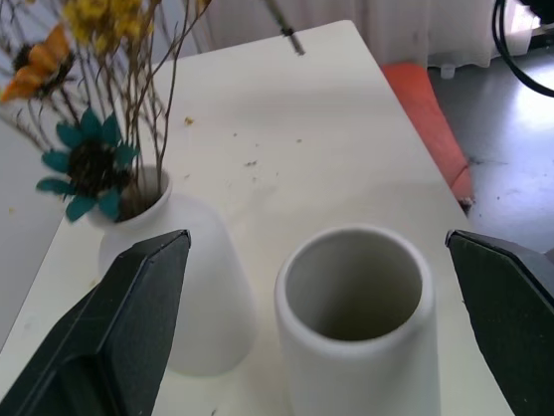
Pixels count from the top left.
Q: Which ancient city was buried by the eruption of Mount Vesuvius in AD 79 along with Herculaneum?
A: Pompeii
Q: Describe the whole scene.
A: Two dark gripper jaws reach over a white table that holds an open white cylindrical container and a white vase of dried flowers. Small crumbs or petals are scattered on the tabletop. Behind the table are a pale curtain, a grey floor and a red-orange item that looks like a cushion.
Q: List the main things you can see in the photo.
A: Gripper jaws, white cup-like container, white vase, dried flowers, white table, red-orange cushion-like item, black cable, curtain
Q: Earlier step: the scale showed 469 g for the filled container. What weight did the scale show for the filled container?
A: 469 g
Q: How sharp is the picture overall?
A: The image is somewhat soft and slightly blurry, though the main objects are still easy to make out.
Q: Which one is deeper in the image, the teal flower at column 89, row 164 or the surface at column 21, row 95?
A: the teal flower at column 89, row 164
